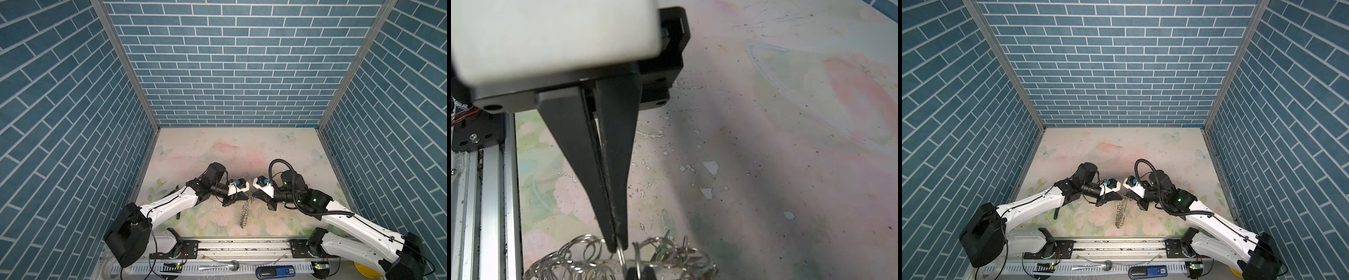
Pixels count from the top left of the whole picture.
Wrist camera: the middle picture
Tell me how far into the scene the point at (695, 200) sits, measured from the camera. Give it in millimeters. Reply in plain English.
In this image, the depth of the point at (695, 200) is roughly 299 mm.

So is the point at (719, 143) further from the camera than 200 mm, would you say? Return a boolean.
true

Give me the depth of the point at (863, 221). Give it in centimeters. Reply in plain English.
Measured from the camera, the point at (863, 221) is 30.8 cm away.

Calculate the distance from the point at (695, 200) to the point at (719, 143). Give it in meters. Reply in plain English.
From the point at (695, 200) to the point at (719, 143) it is 0.087 m.

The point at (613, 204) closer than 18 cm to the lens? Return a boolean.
true

